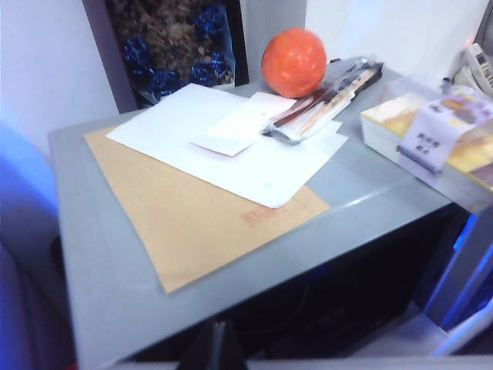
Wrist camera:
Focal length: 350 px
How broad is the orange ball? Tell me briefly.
The orange ball: about 72 millimetres.
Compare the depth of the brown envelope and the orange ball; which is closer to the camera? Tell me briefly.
the brown envelope
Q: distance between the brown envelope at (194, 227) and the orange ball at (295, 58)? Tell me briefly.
That's roughly 226 millimetres.
